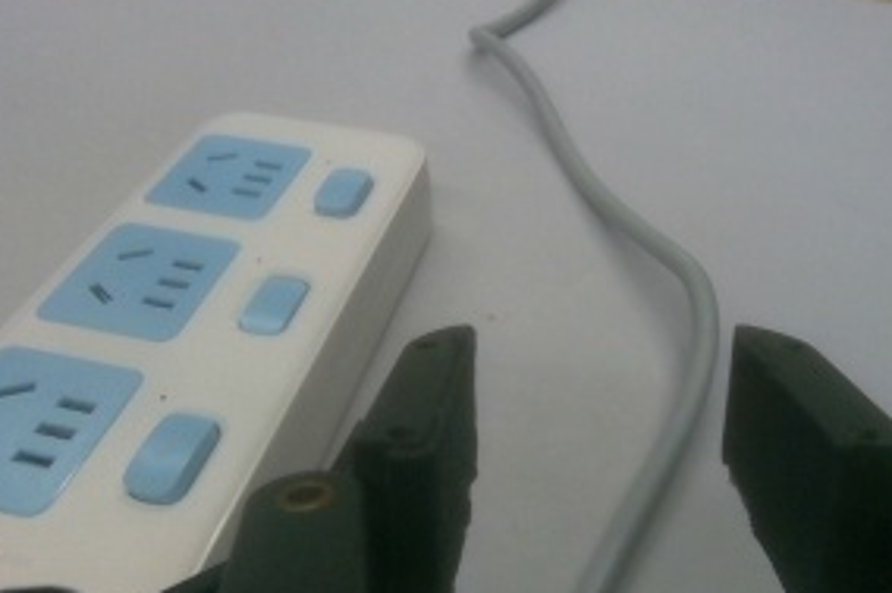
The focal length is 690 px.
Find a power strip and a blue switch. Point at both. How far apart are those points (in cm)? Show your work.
Power strip: pixel (158, 387), depth ≈ 14.0 cm
Blue switch: pixel (180, 443), depth ≈ 13.0 cm
Gap across the image ≈ 1.4 cm
Depth gap = 14.0 − 13.0 = 1.0 cm
Straight-line distance = √(gap across the image² + depth gap²) = √(1.4² + 1.0²) = 1.7 cm
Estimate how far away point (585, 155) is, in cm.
25.4
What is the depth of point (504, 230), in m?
0.224
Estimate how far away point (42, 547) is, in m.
0.117
